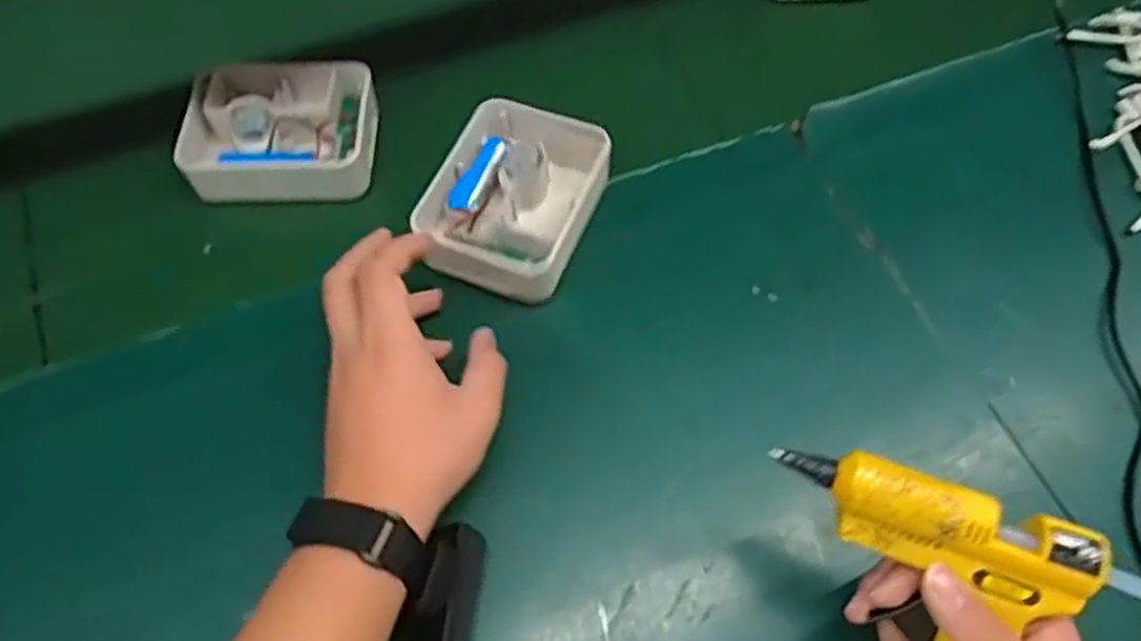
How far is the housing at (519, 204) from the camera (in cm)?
53.0
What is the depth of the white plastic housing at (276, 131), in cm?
57.3
